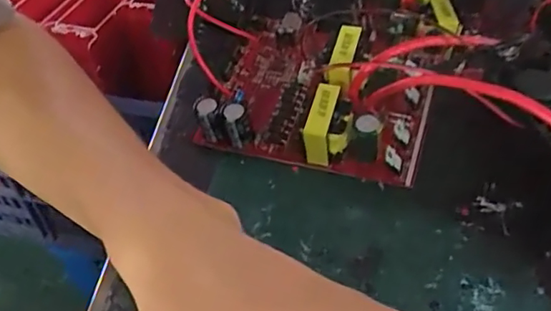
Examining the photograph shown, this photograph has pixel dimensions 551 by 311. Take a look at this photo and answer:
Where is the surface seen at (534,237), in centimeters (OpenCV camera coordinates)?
(12.2, 3.9, 26.1)

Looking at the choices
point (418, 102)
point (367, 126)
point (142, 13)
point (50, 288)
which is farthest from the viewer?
point (50, 288)

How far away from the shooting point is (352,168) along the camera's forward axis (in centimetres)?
30.0

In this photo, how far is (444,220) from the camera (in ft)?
0.91

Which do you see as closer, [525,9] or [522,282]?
[522,282]

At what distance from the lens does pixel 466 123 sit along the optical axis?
328mm

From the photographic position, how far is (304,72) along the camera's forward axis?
0.33m

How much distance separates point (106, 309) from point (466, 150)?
0.702 ft

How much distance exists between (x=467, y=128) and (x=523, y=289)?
4.37 inches

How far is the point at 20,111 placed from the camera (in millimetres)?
240

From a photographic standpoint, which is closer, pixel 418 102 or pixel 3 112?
pixel 3 112

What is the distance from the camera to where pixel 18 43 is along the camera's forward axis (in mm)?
266

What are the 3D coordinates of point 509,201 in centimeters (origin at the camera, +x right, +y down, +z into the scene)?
(11.9, 2.3, 28.2)

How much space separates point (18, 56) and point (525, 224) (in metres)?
0.25

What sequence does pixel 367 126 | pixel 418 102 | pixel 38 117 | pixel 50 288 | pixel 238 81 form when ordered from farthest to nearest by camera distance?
pixel 50 288 > pixel 238 81 > pixel 418 102 > pixel 367 126 > pixel 38 117

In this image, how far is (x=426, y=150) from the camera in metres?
0.34

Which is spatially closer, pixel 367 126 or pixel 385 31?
pixel 367 126

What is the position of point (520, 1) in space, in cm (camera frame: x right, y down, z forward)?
(15.9, -10.0, 36.3)

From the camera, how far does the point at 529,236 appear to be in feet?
0.86

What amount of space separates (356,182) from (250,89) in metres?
0.09

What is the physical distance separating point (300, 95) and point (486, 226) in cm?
12.1

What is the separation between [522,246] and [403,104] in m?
0.10

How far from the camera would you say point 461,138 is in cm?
32.8
